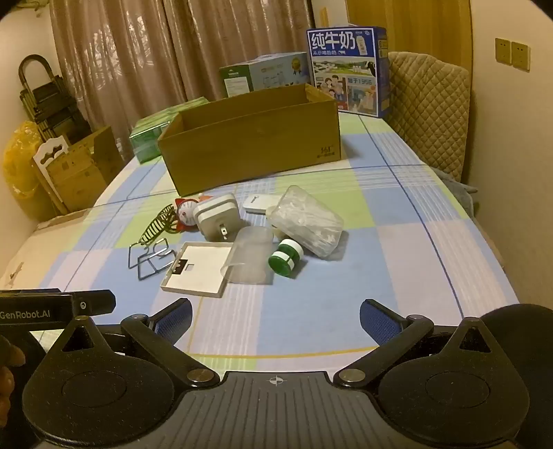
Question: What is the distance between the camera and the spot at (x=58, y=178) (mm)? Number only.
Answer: 1069

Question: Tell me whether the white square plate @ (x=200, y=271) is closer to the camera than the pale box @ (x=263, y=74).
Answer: Yes

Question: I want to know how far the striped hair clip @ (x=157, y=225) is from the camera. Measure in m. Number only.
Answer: 0.439

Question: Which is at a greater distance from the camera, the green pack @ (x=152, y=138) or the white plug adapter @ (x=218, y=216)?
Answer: green pack

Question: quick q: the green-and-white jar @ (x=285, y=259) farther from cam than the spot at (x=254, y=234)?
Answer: No

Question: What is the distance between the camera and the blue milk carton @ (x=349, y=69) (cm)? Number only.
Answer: 61.1

